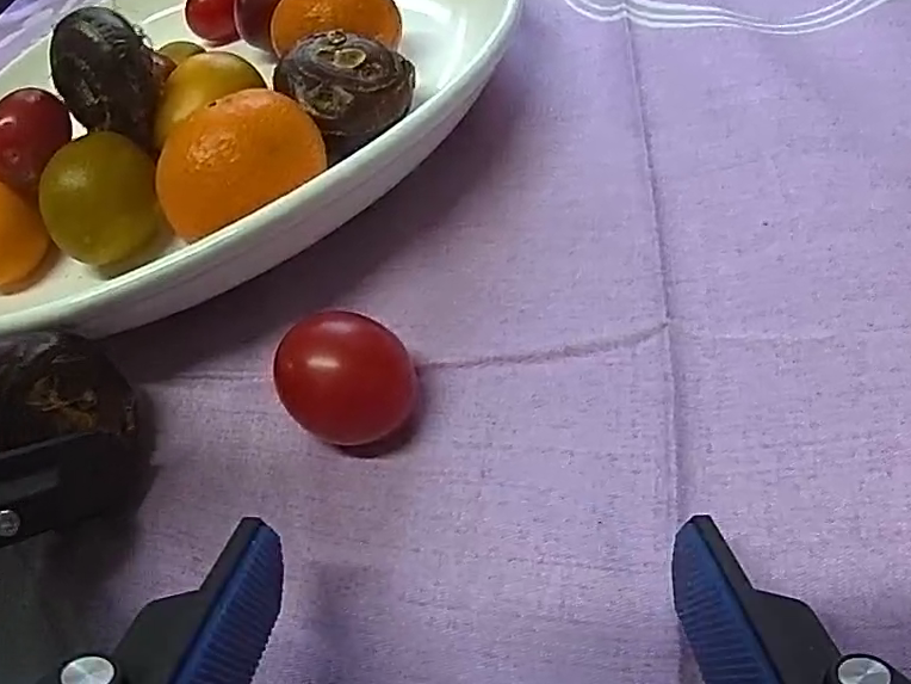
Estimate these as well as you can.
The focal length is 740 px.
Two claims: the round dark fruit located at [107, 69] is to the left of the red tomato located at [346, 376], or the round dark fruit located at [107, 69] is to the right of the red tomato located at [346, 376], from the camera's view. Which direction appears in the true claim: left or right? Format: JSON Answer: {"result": "left"}
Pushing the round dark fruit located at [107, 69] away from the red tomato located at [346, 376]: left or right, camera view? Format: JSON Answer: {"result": "left"}
